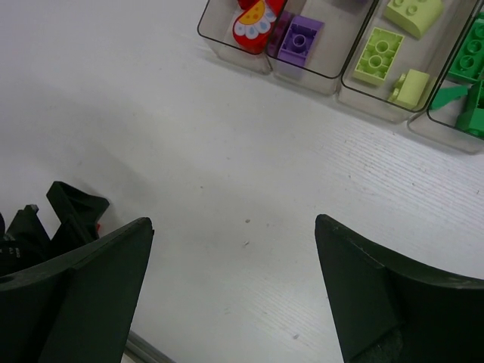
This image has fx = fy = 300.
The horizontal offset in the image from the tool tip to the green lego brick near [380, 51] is 149 mm to the right.
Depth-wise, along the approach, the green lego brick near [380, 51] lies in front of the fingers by 222 mm.
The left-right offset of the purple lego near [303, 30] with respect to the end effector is 71 mm to the right.
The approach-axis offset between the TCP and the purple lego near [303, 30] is 250 mm.
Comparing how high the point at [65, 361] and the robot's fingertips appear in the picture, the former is lower.
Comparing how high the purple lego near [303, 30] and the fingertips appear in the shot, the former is higher.
